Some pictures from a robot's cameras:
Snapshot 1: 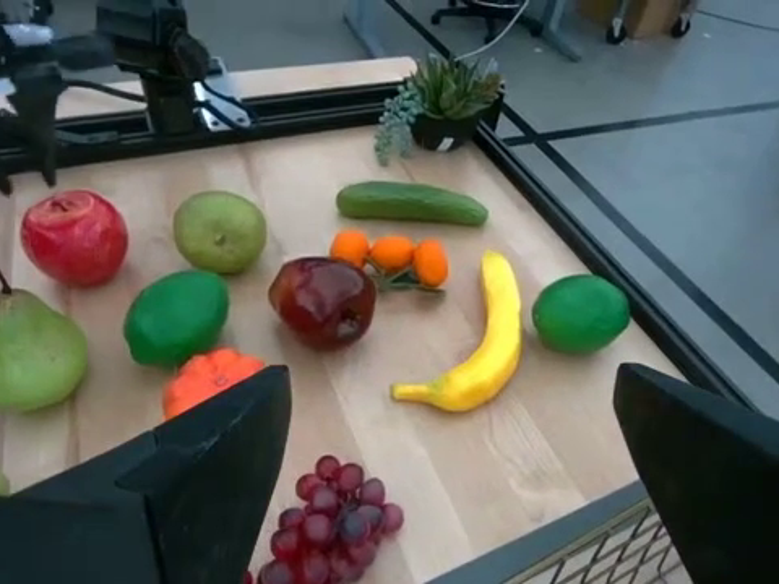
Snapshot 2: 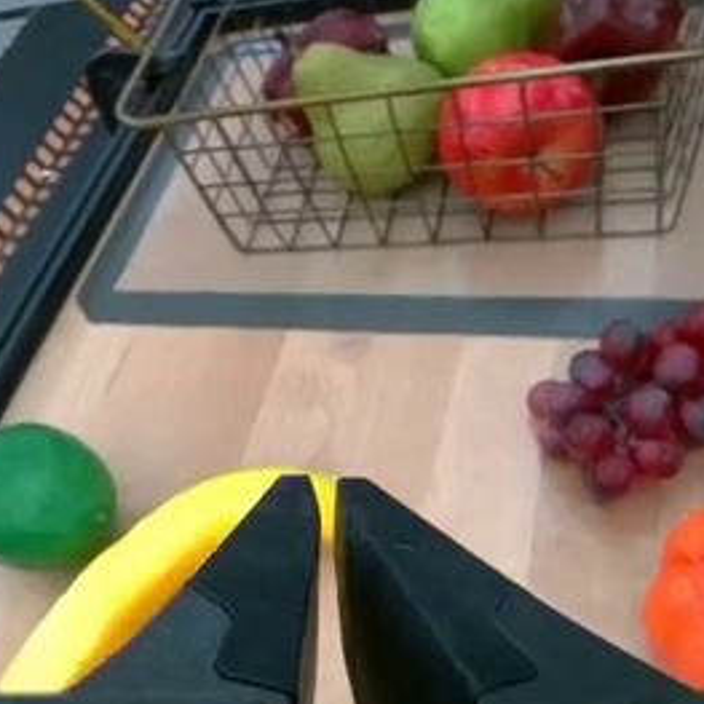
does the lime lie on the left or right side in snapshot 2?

Left

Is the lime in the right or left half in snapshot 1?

Right

